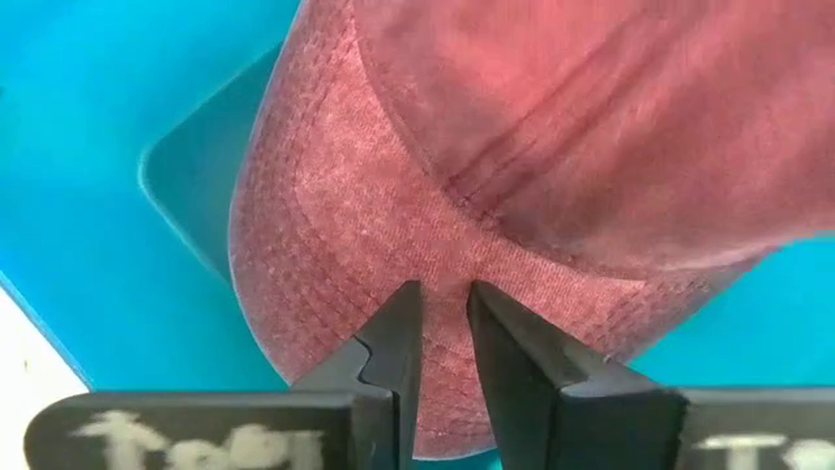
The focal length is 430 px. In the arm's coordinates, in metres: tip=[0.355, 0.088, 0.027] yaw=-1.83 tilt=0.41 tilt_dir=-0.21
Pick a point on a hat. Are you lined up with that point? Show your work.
Hat: pixel (517, 144)
Spot straight below the gripper: (456, 307)
Offset right in the picture ≈ 0.012 m
Offset up in the picture ≈ 0.037 m
Picture right, in the arm's axes = (cos(yaw), sin(yaw)) = (cos(-1.83), sin(-1.83)) = (-0.256, -0.967)
Picture up, in the arm's axes = (-sin(yaw), cos(yaw)) = (0.967, -0.256)
Move = offset right · picture right + offset up · picture up = 0.012 · (-0.256, -0.967) + 0.037 · (0.967, -0.256) = (0.033, -0.021) m
Goal = tip + move = (0.355, 0.088) + (0.033, -0.021) = (0.388, 0.067) m
Length of the move = √(0.033² + (-0.021)²) = 0.039 m
Lined up (within 0.02 m)? 0.039 ≥ 0.02, so no
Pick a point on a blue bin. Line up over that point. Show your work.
Blue bin: pixel (135, 76)
Spot straight below the gripper: (456, 307)
Offset right in the picture ≈ -0.106 m
Offset up in the picture ≈ 0.073 m
Picture right, in the arm's axes = (cos(yaw), sin(yaw)) = (cos(-1.83), sin(-1.83)) = (-0.256, -0.967)
Picture up, in the arm's axes = (-sin(yaw), cos(yaw)) = (0.967, -0.256)
Move = offset right · picture right + offset up · picture up = -0.106 · (-0.256, -0.967) + 0.073 · (0.967, -0.256) = (0.098, 0.084) m
Goal = tip + move = (0.355, 0.088) + (0.098, 0.084) = (0.453, 0.172) m
Length of the move = √(0.098² + 0.084²) = 0.129 m
Already lined up (within 0.02 m)? 0.129 ≥ 0.02, so no
